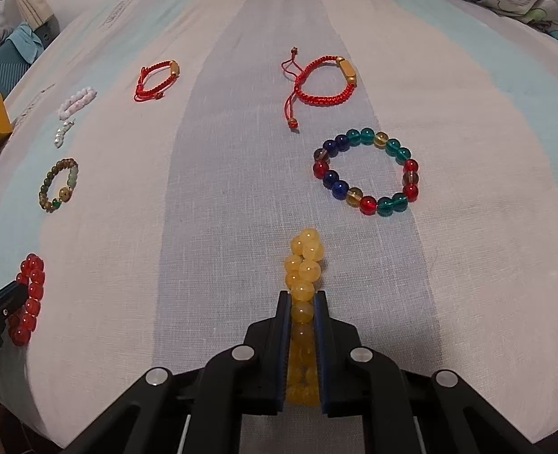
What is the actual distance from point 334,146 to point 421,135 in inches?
2.57

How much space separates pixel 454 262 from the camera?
128 millimetres

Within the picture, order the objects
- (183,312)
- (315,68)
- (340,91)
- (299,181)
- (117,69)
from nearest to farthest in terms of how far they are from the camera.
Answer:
(183,312) < (299,181) < (340,91) < (315,68) < (117,69)

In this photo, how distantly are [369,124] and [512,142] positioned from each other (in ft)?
0.404

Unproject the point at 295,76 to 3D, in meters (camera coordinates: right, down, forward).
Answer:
(0.012, -0.131, 0.216)

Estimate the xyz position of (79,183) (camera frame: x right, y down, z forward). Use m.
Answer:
(-0.182, -0.039, 0.201)

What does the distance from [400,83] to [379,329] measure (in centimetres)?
19.7

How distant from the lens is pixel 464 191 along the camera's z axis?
145 mm

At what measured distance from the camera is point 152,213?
171mm

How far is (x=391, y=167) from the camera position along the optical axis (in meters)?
0.161

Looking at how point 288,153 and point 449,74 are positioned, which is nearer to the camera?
point 288,153

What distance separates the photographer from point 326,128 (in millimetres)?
182

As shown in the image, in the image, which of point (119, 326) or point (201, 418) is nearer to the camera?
point (201, 418)

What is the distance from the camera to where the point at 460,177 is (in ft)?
0.491

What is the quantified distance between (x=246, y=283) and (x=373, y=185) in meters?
0.092

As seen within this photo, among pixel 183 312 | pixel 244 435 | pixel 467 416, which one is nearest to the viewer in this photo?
pixel 467 416

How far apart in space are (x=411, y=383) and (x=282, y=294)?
0.214ft

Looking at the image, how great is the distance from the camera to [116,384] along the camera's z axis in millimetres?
122

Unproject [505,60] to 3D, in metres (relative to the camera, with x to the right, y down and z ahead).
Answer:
(0.280, -0.218, 0.213)

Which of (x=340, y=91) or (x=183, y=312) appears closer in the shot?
(x=183, y=312)

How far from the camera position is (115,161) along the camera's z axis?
20.3 cm

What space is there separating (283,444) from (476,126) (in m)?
0.248

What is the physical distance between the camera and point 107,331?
0.453ft
